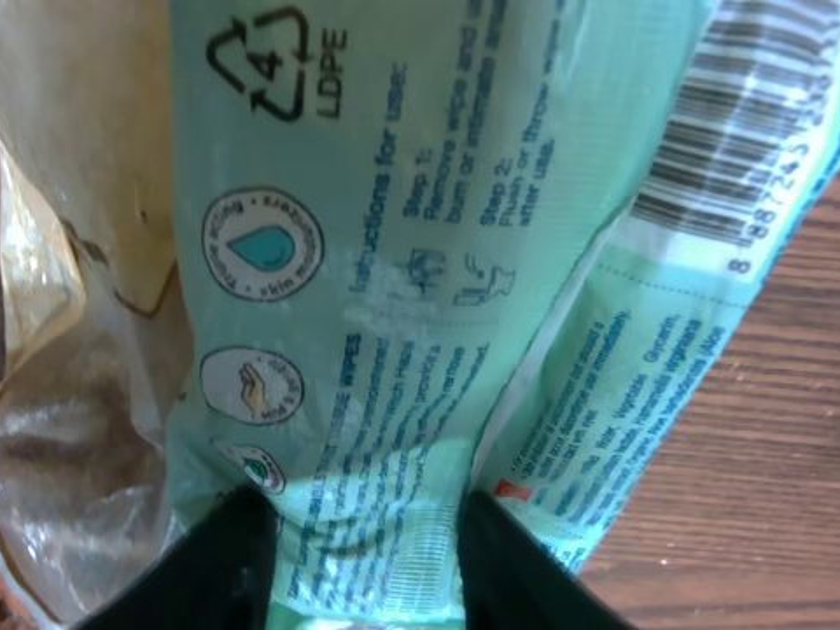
Sideways move to line up with the shiny crinkled plastic wrapper at (x=18, y=524), please. left 72mm
Could you estimate how far the teal-and-white plastic packet at (x=469, y=294) is from the fingertips of the gripper? about 46mm
What is the vertical displacement of the shiny crinkled plastic wrapper at (x=18, y=524) from the gripper axis in the gripper frame? down 20mm
